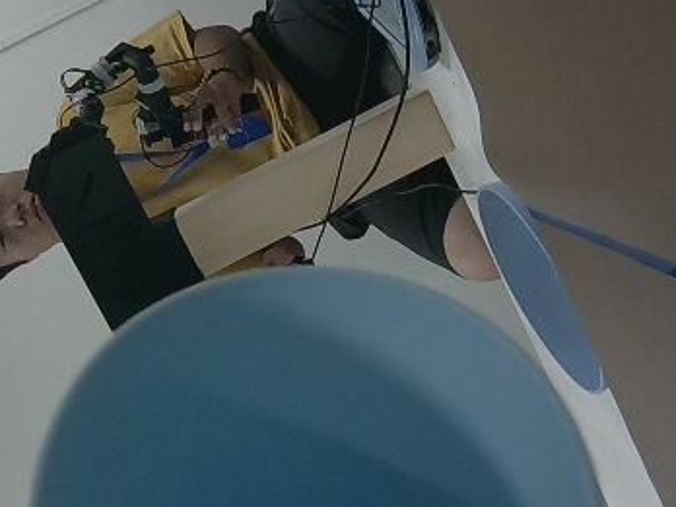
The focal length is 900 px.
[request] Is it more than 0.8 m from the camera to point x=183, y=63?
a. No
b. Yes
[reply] b.
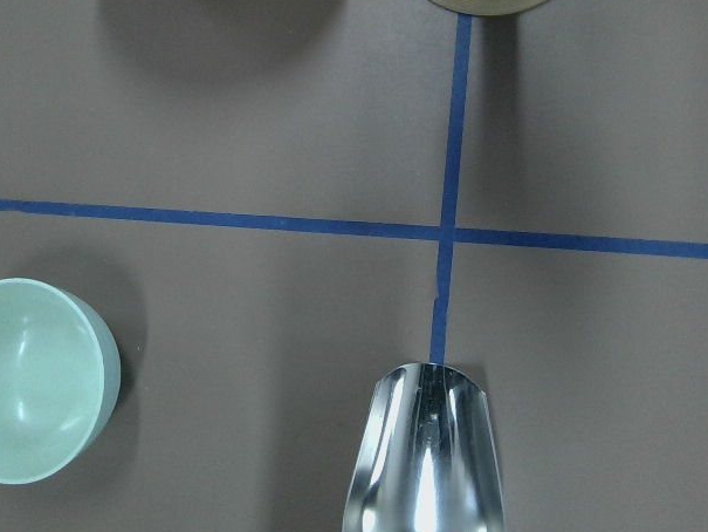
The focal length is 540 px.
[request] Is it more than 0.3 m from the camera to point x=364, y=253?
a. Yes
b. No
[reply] a.
